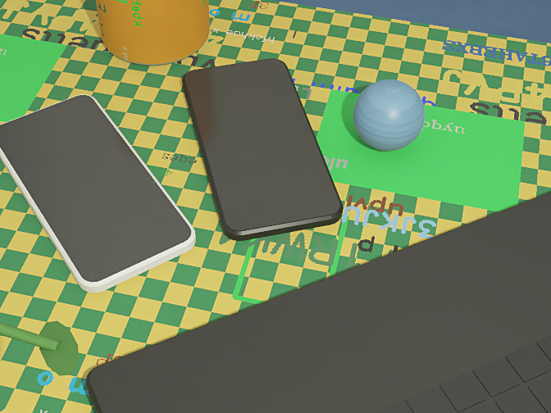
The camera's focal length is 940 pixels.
Quick one: the spot at (200, 251) or the spot at (518, 65), which is farther out from the camera? -> The spot at (518, 65)
Compute the depth of the spot at (406, 129) in camera coordinates. In cm, please. -> 54.8 centimetres
What's the depth of the ball located at (389, 115) in this frame (cm)? -> 54.4 centimetres
Need depth of the phone located at (92, 192) from the camera. In cm, please. -> 53.7 centimetres
